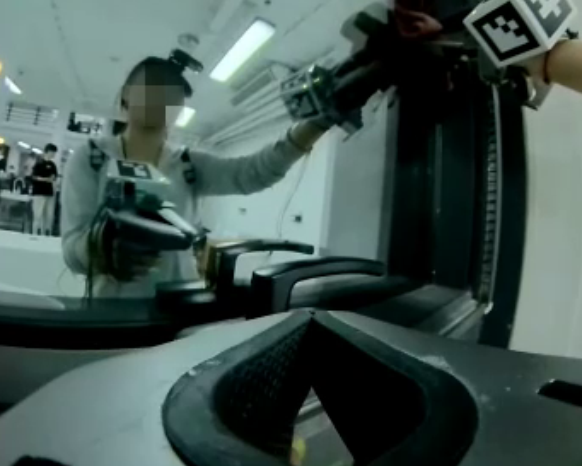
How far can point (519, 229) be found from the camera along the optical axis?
0.303 m

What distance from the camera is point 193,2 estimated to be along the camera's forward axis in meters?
1.568

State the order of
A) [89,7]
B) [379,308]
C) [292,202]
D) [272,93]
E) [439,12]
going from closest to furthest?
[379,308] < [439,12] < [89,7] < [272,93] < [292,202]

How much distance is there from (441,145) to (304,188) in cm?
285.1

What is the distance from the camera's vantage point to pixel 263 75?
2.597 meters

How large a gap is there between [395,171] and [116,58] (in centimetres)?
361.0

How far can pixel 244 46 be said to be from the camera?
1.835 m

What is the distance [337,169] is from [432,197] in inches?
12.20

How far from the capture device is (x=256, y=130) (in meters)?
3.727

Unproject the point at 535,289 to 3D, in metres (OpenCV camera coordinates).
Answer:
(0.363, 0.102, 0.301)

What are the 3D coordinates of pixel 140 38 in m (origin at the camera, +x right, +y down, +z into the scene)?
(-1.637, -1.972, 2.021)

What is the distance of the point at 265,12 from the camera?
1.693 metres

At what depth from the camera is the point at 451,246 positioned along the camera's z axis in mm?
354

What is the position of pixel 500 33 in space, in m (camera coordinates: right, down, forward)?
(0.193, -0.173, 0.146)

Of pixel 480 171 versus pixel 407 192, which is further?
pixel 407 192

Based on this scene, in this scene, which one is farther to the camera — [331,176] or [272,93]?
[272,93]

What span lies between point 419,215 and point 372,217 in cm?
12.1

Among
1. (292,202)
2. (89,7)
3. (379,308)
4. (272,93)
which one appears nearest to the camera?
(379,308)

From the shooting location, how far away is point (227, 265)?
0.212 meters

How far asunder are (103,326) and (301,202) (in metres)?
3.144

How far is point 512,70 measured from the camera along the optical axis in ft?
0.637

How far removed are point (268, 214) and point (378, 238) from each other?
3.265m

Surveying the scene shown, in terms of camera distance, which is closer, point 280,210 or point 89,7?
point 89,7
